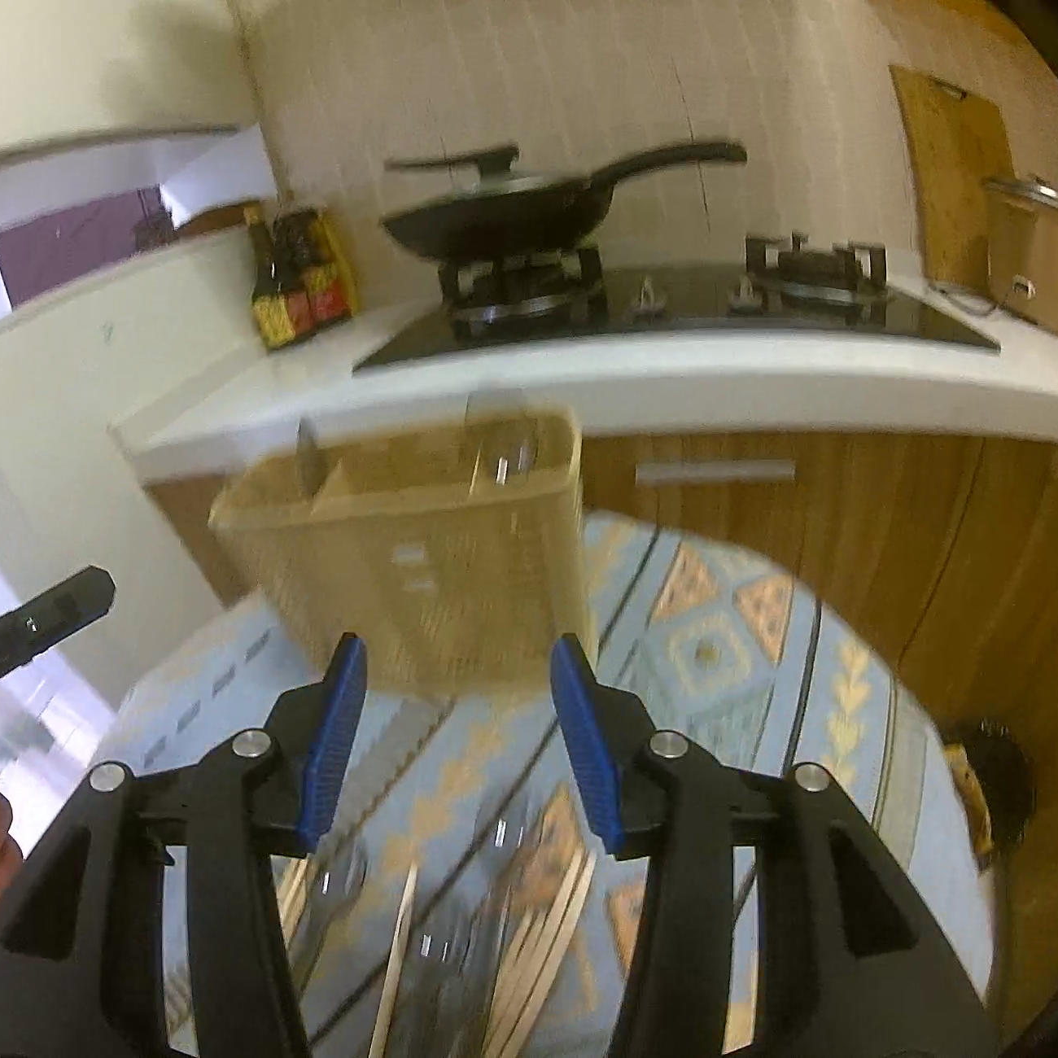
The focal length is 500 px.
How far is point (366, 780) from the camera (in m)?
0.260
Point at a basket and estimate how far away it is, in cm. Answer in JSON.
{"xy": [457, 574], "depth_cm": 22.9}
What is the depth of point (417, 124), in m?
0.713
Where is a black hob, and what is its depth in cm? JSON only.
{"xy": [760, 299], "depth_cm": 39.1}
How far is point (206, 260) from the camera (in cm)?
68.6
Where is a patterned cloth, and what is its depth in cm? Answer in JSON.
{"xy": [729, 652], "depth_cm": 26.6}
